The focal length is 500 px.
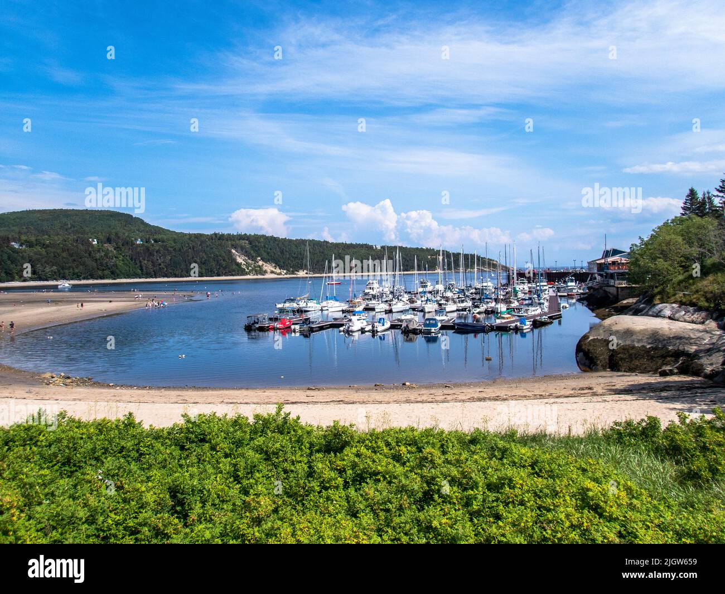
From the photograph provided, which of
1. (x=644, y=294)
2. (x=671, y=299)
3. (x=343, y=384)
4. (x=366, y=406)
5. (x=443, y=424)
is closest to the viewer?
(x=443, y=424)

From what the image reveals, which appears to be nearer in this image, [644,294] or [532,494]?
[532,494]

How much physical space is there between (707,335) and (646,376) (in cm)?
463

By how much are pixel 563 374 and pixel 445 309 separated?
39.8 m

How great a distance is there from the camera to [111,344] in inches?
1921

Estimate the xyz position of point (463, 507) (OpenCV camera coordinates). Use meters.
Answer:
(1.78, 3.69, 8.74)

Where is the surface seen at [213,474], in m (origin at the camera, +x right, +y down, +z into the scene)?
(-3.06, 3.65, 10.23)

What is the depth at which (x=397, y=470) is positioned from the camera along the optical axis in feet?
33.1

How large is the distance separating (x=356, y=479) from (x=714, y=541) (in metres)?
5.96

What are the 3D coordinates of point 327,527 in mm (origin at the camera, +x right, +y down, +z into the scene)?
(-536, 3552, 7668)

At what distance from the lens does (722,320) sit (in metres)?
33.5

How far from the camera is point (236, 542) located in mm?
7469

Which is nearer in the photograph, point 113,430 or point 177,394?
point 113,430

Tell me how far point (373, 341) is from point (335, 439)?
4213 cm

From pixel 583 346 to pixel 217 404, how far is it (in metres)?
26.9

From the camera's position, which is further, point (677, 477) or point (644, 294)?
point (644, 294)

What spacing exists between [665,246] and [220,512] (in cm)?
6388

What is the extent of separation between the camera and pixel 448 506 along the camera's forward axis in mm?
8484

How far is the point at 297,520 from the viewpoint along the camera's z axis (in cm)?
808

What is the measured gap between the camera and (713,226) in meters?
54.2

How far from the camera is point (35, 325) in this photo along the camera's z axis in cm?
6341

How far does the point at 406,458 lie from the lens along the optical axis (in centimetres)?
1100

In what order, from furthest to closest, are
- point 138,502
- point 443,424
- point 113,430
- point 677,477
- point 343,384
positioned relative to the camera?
point 343,384 → point 443,424 → point 113,430 → point 677,477 → point 138,502
